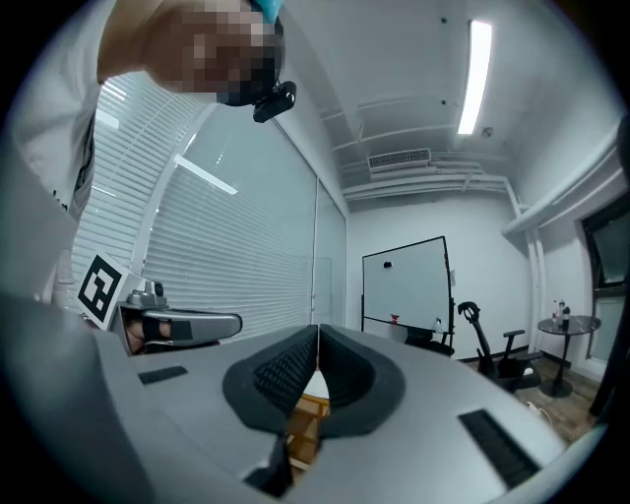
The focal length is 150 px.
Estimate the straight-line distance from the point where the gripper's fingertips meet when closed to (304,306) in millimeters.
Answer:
1060

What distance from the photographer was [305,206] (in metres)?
1.203

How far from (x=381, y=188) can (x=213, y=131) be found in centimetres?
235.5

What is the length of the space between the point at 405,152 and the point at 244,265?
2310 millimetres

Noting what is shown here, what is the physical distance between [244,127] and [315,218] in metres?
0.910

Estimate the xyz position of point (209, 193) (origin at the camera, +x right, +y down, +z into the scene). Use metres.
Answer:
(-0.421, -0.235, 0.473)

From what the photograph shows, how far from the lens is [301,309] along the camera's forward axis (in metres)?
1.062

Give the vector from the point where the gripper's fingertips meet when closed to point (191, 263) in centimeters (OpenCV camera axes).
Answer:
(-42.5, -2.3, 30.8)

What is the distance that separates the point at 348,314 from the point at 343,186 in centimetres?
211.7

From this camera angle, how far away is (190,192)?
403 mm

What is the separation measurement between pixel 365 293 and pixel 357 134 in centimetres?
236.2

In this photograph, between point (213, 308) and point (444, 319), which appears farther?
point (444, 319)

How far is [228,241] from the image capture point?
1.851ft

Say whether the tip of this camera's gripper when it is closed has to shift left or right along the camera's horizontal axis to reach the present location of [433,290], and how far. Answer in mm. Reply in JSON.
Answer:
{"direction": "right", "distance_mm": 1113}

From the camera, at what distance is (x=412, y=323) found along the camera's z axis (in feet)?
4.361

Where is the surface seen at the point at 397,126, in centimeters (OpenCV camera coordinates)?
(114.7, -187.2, 162.0)

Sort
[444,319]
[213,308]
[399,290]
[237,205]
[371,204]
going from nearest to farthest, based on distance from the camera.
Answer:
1. [213,308]
2. [237,205]
3. [444,319]
4. [399,290]
5. [371,204]

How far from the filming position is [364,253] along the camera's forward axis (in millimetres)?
2458

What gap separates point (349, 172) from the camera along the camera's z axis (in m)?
2.456

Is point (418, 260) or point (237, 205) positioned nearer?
point (237, 205)

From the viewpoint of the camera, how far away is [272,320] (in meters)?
0.774

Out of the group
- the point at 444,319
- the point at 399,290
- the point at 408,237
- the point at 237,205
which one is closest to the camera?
the point at 237,205

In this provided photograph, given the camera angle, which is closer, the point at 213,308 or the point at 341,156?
the point at 213,308

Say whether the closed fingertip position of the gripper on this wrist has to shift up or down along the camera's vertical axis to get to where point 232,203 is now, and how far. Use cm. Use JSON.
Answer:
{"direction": "up", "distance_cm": 27.8}

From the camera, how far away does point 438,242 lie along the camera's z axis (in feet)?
3.967

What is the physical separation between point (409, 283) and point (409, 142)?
212.8 centimetres

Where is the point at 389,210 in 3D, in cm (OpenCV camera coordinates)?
(127.6, -80.2, 248.0)
